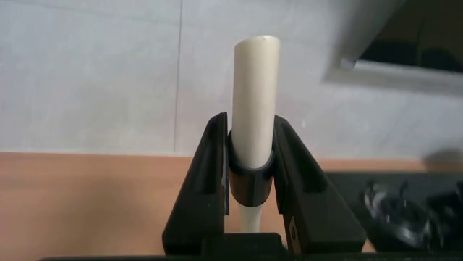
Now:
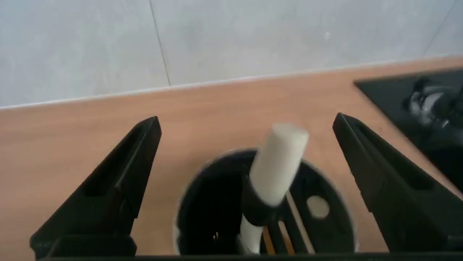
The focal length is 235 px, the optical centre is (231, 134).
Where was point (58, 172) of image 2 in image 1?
[66, 227]
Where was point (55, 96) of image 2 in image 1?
[66, 147]
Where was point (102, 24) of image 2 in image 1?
[129, 100]
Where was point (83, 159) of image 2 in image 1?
[90, 215]
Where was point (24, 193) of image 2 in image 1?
[32, 245]
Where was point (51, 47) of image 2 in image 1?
[80, 110]
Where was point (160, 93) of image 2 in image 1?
[162, 159]
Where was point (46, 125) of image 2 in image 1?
[57, 176]
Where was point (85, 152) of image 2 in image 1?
[92, 209]
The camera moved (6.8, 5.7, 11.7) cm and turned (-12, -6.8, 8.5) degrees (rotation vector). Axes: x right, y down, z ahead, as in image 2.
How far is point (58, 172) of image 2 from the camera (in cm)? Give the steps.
Match in image 1: (66, 227)
Lens distortion: small
Without the rotation = (66, 227) rotated by (12, 6.8, -8.5) degrees = (123, 188)
Parallax in x = 123 - 58 = 65 px
Pixels from centre = 123 - 231 = -108 px
Depth = (focal length * move right - pixels from centre * move ahead) / parallax = (235 * 6.8 - (-108) * 11.7) / 65 = (1598 - (-1263.6)) / 65 = 2861.6 / 65 = 44.0 cm
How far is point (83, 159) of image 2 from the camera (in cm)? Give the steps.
Match in image 1: (90, 215)
Lens distortion: small
Without the rotation = (90, 215) rotated by (12, 6.8, -8.5) degrees = (140, 176)
Parallax in x = 140 - 83 = 57 px
Pixels from centre = 140 - 231 = -91 px
Depth = (focal length * move right - pixels from centre * move ahead) / parallax = (235 * 6.8 - (-91) * 11.7) / 57 = (1598 - (-1064.7)) / 57 = 2662.7 / 57 = 46.7 cm
